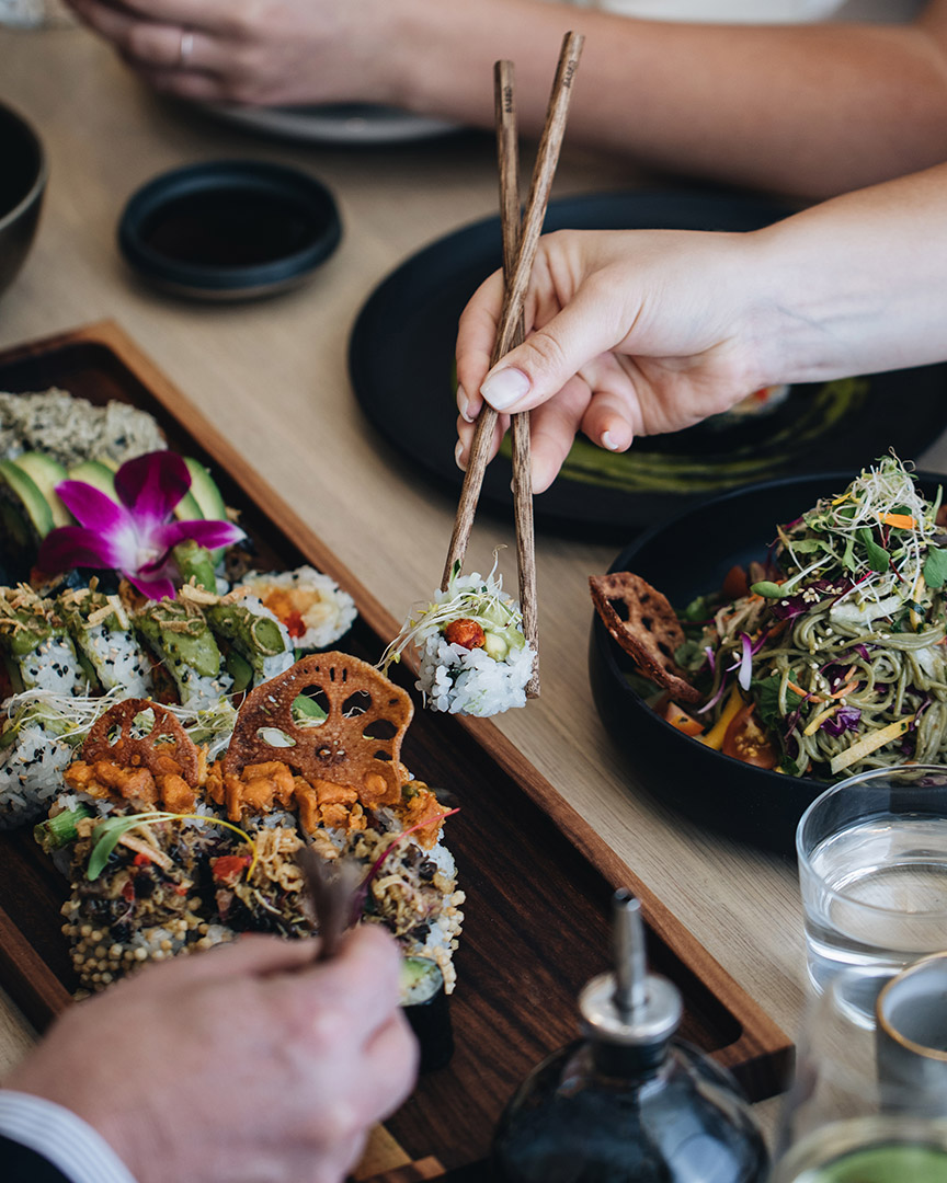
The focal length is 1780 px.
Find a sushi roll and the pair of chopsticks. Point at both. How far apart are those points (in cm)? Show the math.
Sushi roll: pixel (137, 899), depth ≈ 50.1 cm
Pair of chopsticks: pixel (512, 322), depth ≈ 58.8 cm
Gap in the image plane ≈ 20.6 cm
Depth gap = 58.8 - 50.1 = 8.7 cm
Distance = √(gap in the image plane² + depth gap²) = √(20.6² + 8.7²) = 22.4 cm
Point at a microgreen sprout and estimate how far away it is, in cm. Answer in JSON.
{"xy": [134, 822], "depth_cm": 50.4}
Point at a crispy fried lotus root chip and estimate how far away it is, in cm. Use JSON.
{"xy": [333, 738], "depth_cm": 53.1}
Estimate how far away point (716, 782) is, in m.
0.522
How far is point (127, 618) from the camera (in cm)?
58.4
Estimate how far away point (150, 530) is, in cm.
63.0
